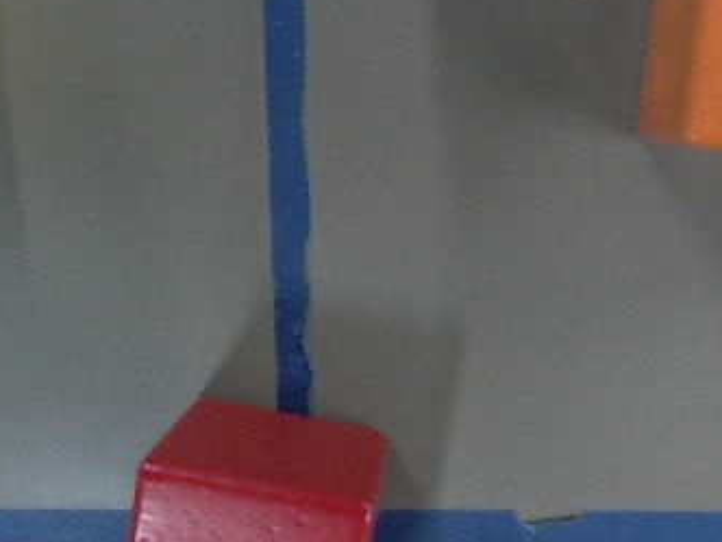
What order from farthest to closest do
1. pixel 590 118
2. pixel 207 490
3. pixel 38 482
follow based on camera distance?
pixel 38 482 → pixel 590 118 → pixel 207 490

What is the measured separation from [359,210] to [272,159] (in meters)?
0.02

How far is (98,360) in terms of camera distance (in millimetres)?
256

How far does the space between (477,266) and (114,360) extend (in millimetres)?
94

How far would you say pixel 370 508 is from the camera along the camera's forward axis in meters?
0.21

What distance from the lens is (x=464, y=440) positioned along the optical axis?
25.1 cm

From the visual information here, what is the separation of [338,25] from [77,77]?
65mm

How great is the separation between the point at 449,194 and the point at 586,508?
0.09 m

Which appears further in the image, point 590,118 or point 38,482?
point 38,482

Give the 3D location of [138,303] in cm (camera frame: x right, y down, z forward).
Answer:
(-5.6, 0.8, 25.3)

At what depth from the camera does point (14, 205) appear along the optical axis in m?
0.25

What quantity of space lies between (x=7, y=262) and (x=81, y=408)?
4.1cm

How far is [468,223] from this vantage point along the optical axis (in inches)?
9.58

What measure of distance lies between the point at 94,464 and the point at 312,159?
3.80 inches

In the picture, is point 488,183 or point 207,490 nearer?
point 207,490

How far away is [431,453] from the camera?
25.2 cm

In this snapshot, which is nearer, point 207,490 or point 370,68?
point 207,490

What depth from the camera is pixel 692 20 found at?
0.628ft

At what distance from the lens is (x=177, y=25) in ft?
0.79

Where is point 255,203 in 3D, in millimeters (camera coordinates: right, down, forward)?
(-26, -16, 247)

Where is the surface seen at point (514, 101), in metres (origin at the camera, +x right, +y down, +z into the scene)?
(0.036, -0.040, 0.238)

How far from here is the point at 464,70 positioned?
9.37 inches

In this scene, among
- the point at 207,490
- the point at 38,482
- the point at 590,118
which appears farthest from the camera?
the point at 38,482
